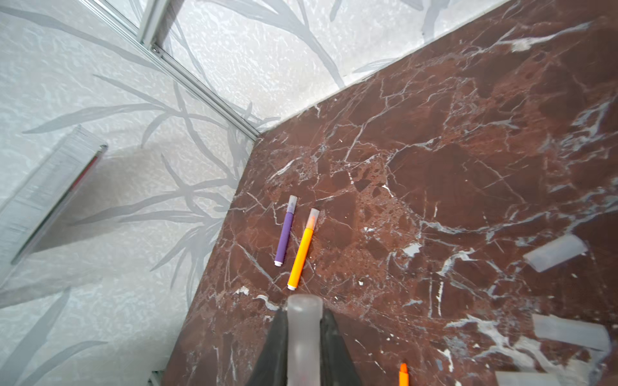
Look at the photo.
Question: Estimate how far from the lens the translucent pen cap at <304, 333> is.
Answer: 7.7 cm.

Question: Which lies at a shorter distance from the camera: the surface at <375, 349> or the surface at <330, 165>?
Answer: The surface at <375, 349>.

Question: Of the two, the surface at <421, 168> and the surface at <322, 155>, which is closest to the camera?
Answer: The surface at <421, 168>.

Question: Depth ordering question: the surface at <370, 188> in front of the surface at <222, 22> relative to the camera? (Y/N)
Answer: Y.

Question: please estimate depth for the surface at <285, 112>
Answer: 69.9 cm.

